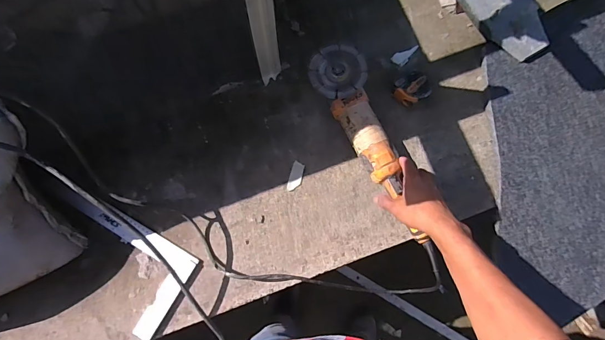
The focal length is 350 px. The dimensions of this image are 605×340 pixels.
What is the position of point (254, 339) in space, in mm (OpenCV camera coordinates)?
(-89, 316, 649)

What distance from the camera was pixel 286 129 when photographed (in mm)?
740

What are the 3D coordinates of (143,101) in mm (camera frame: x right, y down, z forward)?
(-329, -141, 726)

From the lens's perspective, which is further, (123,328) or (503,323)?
(123,328)

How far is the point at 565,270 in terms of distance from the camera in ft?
2.103

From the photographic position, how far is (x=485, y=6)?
756 millimetres

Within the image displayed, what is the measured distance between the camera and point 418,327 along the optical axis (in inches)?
53.18

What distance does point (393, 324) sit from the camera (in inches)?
54.23

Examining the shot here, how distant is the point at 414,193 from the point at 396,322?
1011mm

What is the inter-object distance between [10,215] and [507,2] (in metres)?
1.019

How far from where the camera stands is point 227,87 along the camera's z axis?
748 millimetres

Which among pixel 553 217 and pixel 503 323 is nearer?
pixel 503 323

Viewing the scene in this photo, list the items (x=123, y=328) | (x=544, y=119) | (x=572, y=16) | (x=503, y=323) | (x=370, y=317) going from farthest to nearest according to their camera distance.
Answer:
(x=370, y=317), (x=572, y=16), (x=544, y=119), (x=123, y=328), (x=503, y=323)

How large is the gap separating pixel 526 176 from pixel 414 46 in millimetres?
354

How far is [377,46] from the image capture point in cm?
78.7

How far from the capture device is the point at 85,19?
81.0 centimetres

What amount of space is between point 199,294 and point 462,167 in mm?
573

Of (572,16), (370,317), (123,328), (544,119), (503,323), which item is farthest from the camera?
(370,317)

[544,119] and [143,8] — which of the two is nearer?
[544,119]

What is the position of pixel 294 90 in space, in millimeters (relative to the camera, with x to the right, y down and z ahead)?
(-18, -172, 762)

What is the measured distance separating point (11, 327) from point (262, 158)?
0.585 m

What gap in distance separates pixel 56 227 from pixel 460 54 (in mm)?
880

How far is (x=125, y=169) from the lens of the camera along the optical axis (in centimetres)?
71.3
